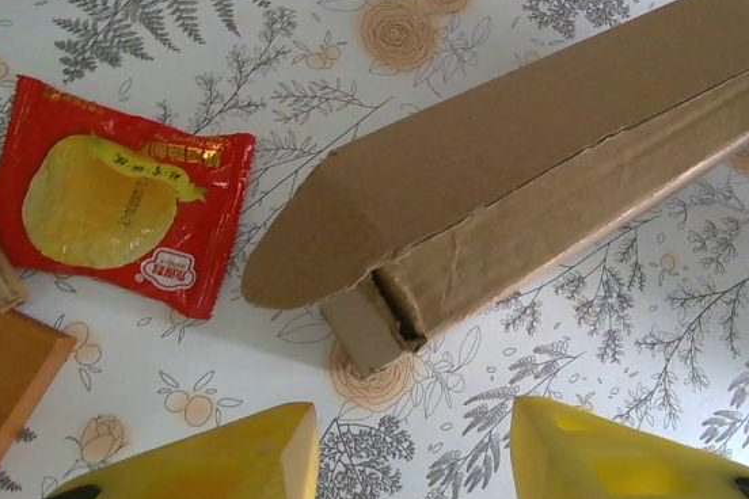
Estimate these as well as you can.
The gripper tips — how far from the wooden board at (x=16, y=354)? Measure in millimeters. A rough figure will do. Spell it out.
One hundred eighty-seven millimetres.
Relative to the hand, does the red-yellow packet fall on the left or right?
Left.
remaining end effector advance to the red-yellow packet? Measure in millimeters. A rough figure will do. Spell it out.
One hundred thirty-seven millimetres.
